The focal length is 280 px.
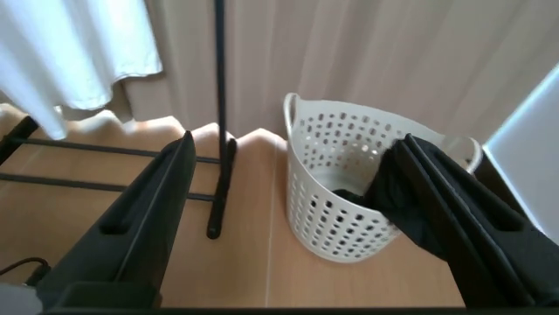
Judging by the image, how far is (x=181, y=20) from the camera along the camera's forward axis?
2.564 feet

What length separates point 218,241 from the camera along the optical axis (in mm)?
805

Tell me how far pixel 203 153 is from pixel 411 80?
0.759 meters

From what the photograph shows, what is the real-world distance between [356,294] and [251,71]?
71.4 cm

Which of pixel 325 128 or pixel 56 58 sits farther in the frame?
pixel 325 128

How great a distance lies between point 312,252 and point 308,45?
0.607 m

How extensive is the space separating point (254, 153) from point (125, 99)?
486 mm

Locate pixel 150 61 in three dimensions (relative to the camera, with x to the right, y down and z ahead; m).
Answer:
(-0.359, -0.275, 0.792)

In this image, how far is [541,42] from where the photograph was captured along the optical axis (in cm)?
83.2

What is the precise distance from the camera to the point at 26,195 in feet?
2.720

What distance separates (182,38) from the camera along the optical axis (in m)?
0.818

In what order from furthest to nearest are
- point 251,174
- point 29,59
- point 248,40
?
point 251,174
point 248,40
point 29,59

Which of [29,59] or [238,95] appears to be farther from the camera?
[238,95]

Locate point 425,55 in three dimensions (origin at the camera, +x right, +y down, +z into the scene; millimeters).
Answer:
(455, -321, 868)

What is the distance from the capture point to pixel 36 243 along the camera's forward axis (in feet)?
2.427

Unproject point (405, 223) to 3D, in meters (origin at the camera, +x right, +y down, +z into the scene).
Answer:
(0.254, 0.127, 0.564)

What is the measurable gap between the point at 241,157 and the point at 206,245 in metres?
0.365

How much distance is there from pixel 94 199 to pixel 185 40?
547 mm

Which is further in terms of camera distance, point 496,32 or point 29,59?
point 496,32

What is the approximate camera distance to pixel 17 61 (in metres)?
0.538

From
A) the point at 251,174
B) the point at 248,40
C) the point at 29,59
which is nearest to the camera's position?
the point at 29,59

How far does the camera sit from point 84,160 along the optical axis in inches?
37.03

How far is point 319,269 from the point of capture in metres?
0.787
